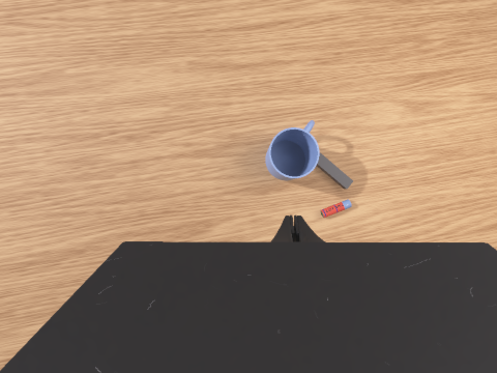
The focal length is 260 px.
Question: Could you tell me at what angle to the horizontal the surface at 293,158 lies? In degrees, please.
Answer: 0

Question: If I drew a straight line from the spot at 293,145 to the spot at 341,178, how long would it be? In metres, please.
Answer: 0.12

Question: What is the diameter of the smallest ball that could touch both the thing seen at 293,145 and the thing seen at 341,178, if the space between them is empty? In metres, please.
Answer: 0.01

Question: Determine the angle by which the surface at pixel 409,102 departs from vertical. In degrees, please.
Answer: 90

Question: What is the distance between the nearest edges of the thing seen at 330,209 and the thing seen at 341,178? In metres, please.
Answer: 0.02

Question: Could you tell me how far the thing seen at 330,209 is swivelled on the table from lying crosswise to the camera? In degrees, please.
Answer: 21

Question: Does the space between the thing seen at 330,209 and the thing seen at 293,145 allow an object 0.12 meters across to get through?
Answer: no

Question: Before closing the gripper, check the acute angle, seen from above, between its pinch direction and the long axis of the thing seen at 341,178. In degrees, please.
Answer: 40

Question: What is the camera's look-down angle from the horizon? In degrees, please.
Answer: 89

